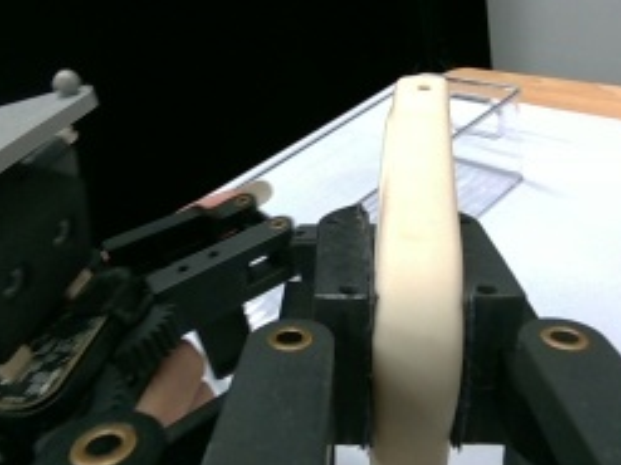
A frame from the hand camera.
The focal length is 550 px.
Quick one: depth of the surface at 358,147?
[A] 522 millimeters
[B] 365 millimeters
[A]
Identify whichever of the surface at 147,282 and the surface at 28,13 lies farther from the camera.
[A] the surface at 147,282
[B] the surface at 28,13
[B]
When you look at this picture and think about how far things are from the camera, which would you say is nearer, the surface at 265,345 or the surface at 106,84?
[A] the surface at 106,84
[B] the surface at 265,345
[B]
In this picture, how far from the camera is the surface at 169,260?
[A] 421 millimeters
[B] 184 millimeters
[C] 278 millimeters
[B]
